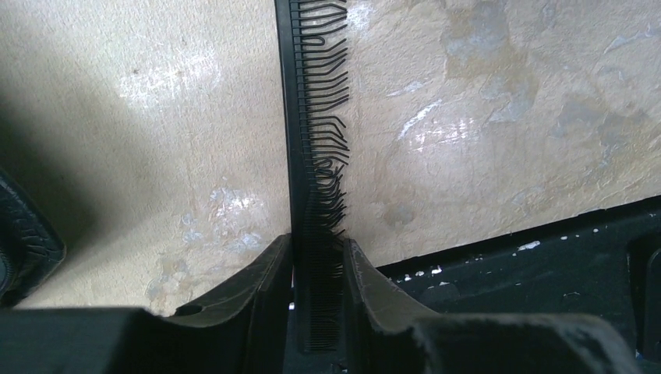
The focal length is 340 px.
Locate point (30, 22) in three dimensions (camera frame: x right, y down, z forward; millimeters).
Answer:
(-107, -59, 117)

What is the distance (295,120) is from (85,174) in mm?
91

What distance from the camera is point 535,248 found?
0.499 feet

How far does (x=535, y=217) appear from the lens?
15.0 cm

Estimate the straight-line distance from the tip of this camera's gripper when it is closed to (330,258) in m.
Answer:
0.009

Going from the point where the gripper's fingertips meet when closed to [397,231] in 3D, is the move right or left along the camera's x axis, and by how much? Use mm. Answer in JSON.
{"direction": "right", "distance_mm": 36}

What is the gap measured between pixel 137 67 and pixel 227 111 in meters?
0.035

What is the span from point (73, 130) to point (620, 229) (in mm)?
236

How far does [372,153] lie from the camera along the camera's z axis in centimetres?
13.7

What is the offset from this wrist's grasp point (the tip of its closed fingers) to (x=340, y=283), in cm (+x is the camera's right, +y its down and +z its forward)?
(1.0, 1.9, 0.8)

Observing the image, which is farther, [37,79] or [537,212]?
[537,212]

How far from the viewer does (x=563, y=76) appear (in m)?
0.129

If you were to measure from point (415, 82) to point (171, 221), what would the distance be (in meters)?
0.117

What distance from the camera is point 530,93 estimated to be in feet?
0.428

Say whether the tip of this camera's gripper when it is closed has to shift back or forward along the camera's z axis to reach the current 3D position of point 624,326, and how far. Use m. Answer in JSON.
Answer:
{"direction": "forward", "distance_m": 0.019}

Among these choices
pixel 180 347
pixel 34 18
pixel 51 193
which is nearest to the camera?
pixel 180 347

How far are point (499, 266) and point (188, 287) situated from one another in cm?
14.6

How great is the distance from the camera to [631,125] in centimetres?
13.6

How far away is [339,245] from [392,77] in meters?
0.074

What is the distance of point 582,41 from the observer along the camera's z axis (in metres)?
0.124

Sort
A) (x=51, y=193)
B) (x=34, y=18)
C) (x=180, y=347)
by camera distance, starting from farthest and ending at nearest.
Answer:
(x=51, y=193) → (x=34, y=18) → (x=180, y=347)

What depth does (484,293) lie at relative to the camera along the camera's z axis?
0.159 meters

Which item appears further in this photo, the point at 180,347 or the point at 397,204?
the point at 397,204

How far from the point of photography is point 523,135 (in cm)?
13.6

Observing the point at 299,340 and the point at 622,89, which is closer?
the point at 622,89

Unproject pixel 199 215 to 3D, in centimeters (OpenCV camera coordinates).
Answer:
(-5.9, 1.1, 14.5)

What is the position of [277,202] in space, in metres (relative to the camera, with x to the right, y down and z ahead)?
(-0.025, 0.006, 0.144)
